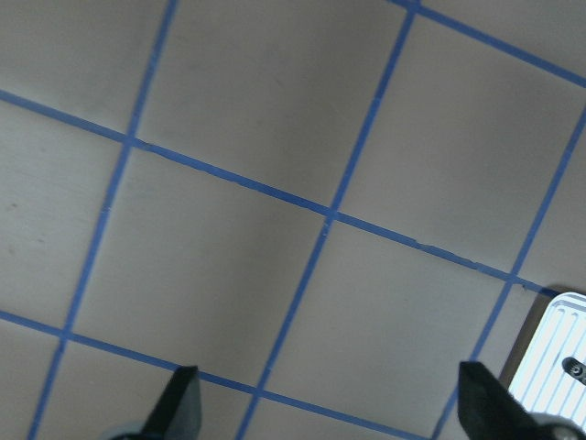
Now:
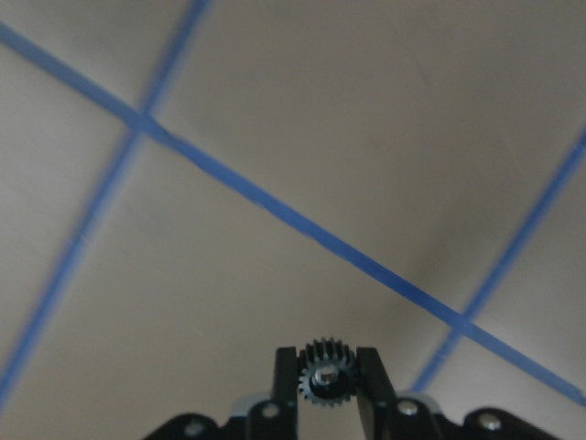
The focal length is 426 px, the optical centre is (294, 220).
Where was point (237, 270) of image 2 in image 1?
[199, 209]
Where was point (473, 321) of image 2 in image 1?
[339, 210]
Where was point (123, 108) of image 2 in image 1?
[119, 136]
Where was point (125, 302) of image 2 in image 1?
[144, 240]
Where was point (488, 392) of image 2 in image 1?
[361, 251]
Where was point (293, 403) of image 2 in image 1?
on the gripper
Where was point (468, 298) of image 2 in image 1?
[332, 198]
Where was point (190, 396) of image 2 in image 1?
[191, 286]
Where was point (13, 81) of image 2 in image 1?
[60, 134]
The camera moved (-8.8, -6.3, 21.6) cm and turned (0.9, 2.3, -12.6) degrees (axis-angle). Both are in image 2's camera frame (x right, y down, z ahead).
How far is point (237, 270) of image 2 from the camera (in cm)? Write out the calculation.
Same point in image 1: (199, 209)
Lens distortion: small
Corrected for the turn = (199, 209) rotated by (-0.9, -2.3, 12.6) degrees = (185, 193)
Disparity in y = 193 - 270 = -77 px
Pixels from centre = 193 - 220 = -27 px
Depth = (focal length * move down - pixels from centre * move ahead) / disparity = (426 * (-6.3) - (-27) * 21.6) / (-77) = (-2683.8 - (-583.2)) / (-77) = -2100.6 / (-77) = 27.3 cm
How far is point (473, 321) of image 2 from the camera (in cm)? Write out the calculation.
Same point in image 1: (339, 210)
Lens distortion: small
Corrected for the turn = (339, 210) rotated by (-0.9, -2.3, 12.6) degrees = (322, 225)
Disparity in x = 322 - 473 = -151 px
Pixels from centre = 322 - 294 = 28 px
Depth = (focal length * move right - pixels from centre * move ahead) / disparity = (426 * (-8.8) - 28 * 21.6) / (-151) = (-3748.8 - 604.8) / (-151) = -4353.6 / (-151) = 28.8 cm
